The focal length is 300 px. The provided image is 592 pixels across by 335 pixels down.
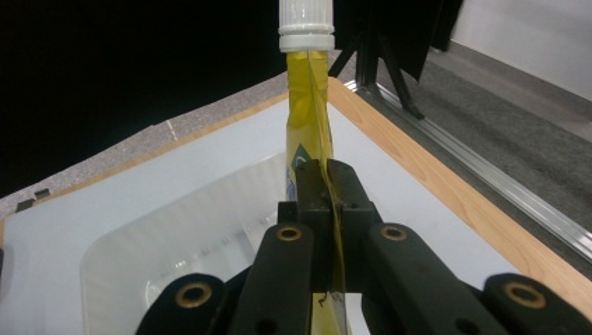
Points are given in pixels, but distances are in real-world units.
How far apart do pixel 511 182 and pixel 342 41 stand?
95.2 centimetres

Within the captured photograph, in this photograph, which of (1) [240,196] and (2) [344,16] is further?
(2) [344,16]

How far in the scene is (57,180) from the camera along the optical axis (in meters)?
1.320

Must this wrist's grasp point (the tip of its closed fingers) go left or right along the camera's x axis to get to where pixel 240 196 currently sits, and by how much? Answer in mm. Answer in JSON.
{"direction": "left", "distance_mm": 69}

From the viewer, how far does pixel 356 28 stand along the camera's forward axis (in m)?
1.409

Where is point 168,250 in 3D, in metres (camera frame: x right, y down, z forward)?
(-0.137, 0.090, 0.327)

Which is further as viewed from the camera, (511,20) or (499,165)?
(511,20)

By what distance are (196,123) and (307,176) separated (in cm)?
147.8

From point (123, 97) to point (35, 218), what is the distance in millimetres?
862

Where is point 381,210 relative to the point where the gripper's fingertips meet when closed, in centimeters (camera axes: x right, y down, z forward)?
(9.7, 4.6, 25.9)

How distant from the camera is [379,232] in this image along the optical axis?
70mm

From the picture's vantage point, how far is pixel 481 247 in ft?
1.082

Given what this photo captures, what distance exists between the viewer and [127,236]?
0.954 feet

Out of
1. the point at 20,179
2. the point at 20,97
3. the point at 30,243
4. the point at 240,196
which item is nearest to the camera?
the point at 240,196

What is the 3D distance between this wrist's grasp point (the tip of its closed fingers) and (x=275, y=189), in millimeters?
242

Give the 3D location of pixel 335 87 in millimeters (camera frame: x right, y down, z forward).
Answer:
(76, -150, 570)

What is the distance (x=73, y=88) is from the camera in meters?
1.038

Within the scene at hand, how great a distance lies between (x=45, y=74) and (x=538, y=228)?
5.632 ft

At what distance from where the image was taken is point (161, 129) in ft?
4.833

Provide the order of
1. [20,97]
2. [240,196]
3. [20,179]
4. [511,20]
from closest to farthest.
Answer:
[240,196], [20,97], [20,179], [511,20]

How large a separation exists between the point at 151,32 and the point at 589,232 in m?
1.613

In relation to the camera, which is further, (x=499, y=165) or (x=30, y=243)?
(x=499, y=165)

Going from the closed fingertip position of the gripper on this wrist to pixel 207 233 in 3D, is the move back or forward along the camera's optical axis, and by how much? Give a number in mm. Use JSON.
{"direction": "forward", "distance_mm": 230}

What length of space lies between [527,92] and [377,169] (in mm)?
1448

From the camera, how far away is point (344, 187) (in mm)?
87

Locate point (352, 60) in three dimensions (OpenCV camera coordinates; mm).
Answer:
(303, -564, 1606)

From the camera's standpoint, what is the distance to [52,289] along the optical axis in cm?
35.1
